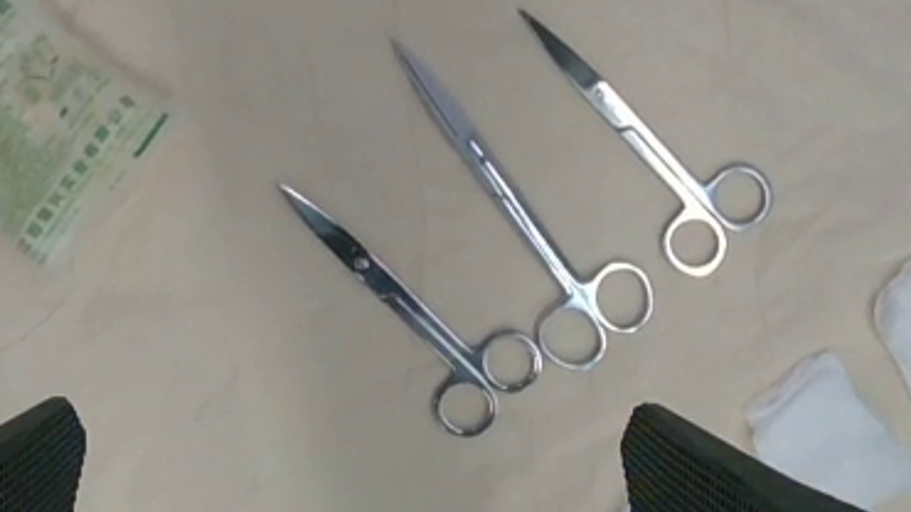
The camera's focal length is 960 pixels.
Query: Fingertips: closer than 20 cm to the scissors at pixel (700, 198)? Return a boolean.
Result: False
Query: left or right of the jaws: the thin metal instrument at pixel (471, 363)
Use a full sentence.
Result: To reach the thin metal instrument at pixel (471, 363), the hand has to go right.
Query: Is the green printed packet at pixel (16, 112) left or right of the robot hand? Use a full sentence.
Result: Relative to my fingers, the green printed packet at pixel (16, 112) is on my left.
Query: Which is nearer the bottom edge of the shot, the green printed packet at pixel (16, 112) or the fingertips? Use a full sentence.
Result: The fingertips are nearer the bottom of the shot than the green printed packet at pixel (16, 112).
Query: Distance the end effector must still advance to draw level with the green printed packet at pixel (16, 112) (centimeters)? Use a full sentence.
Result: For the fingertips to be even with the green printed packet at pixel (16, 112), the arm must advance 19.8 cm.
